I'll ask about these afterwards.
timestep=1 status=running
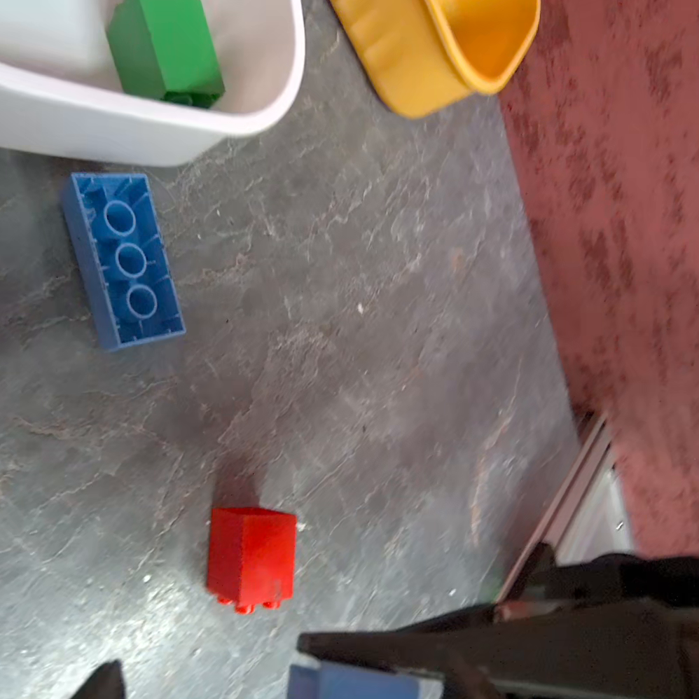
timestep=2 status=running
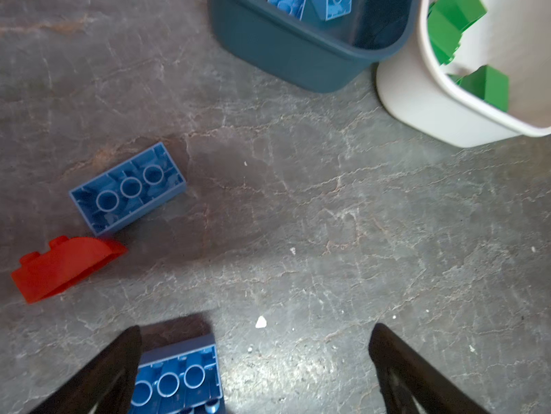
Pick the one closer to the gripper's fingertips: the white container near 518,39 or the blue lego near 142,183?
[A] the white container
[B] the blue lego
[B] the blue lego
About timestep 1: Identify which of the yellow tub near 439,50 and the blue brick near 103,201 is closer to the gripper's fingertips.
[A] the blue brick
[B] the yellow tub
[A] the blue brick
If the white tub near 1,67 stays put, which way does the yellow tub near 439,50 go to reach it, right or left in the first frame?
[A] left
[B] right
[A] left
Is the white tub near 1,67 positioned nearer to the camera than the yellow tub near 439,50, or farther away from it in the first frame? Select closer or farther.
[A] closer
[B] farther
[A] closer
